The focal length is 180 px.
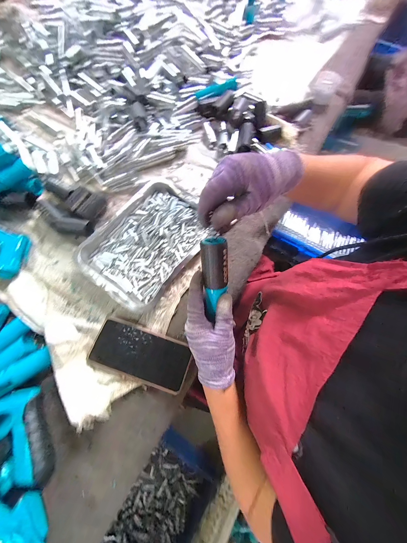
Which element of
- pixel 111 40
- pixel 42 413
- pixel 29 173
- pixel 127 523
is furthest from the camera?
pixel 127 523

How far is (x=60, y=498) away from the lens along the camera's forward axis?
9.90 inches

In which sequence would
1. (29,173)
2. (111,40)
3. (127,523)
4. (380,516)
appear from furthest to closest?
1. (127,523)
2. (111,40)
3. (29,173)
4. (380,516)

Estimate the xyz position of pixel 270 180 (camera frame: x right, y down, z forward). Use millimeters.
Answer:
(71, -97, 196)

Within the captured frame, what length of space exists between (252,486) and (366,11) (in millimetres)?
1556

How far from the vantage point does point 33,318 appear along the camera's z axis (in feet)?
1.048

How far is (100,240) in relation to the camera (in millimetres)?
356

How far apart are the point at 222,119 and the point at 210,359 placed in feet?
1.941

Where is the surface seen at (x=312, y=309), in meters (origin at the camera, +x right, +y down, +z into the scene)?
(0.128, 0.045, 0.216)

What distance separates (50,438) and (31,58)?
0.906m

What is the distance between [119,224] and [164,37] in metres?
0.545

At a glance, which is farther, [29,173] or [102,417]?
[29,173]

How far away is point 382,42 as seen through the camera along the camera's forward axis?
110.0 cm

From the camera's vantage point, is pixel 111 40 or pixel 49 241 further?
pixel 111 40

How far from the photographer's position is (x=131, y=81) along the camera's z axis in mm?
483

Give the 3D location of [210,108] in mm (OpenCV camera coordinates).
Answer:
(18, -437, 496)

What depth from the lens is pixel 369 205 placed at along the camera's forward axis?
0.252m

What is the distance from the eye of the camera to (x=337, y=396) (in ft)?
0.521

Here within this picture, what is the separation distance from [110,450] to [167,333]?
187 millimetres

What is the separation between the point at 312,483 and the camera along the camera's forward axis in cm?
15.2

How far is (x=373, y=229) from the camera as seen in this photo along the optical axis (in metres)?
0.260

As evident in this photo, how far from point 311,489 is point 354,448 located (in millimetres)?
53

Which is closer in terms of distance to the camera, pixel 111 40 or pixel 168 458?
pixel 111 40
